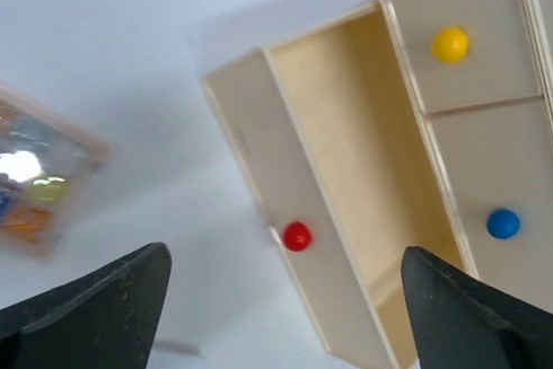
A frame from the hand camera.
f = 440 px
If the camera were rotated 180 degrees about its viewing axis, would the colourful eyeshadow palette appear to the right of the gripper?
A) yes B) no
A
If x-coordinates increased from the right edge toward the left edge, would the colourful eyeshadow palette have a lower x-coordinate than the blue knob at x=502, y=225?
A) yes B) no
B
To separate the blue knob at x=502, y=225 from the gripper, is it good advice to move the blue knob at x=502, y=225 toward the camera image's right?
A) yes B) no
A
